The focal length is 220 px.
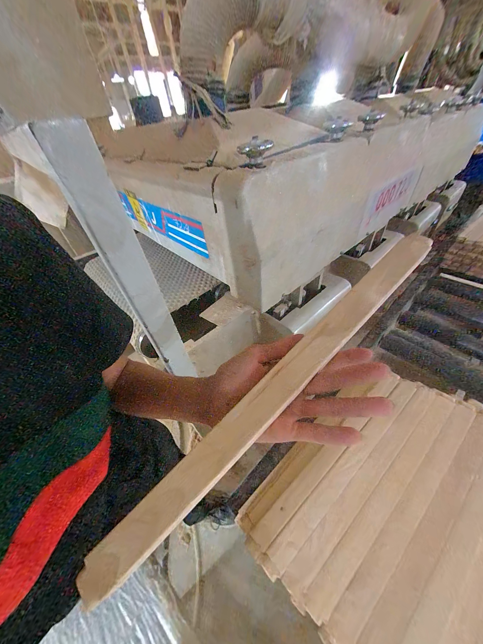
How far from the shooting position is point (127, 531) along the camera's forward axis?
0.525 feet

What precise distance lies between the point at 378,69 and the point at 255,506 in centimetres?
157.8

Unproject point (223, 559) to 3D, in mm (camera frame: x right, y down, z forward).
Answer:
(-80, 1032, 939)

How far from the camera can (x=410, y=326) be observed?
785 millimetres

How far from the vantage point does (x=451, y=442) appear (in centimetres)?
38.5

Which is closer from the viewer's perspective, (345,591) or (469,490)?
(345,591)

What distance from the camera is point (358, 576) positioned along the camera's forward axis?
0.960 ft

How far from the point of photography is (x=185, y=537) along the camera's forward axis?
0.952 m

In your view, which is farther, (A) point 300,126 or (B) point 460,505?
(A) point 300,126

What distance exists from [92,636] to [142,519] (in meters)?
0.402

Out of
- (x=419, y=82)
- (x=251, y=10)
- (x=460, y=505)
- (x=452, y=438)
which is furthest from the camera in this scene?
(x=419, y=82)

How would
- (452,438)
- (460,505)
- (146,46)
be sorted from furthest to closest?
(146,46), (452,438), (460,505)

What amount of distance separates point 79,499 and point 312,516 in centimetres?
32.2

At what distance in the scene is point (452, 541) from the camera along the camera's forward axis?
31.4 cm

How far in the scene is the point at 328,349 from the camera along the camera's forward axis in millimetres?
194

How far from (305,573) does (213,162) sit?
706 mm

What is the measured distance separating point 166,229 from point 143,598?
81.7cm

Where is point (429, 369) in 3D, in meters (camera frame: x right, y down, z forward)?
(0.602, 0.151, 0.692)

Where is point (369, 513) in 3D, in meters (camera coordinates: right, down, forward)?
(0.200, 0.299, 0.338)

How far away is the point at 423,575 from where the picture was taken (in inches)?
11.62

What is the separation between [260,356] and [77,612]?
54.1 cm

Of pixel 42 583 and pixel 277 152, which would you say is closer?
pixel 42 583

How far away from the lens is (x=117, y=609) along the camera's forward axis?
34.5 centimetres
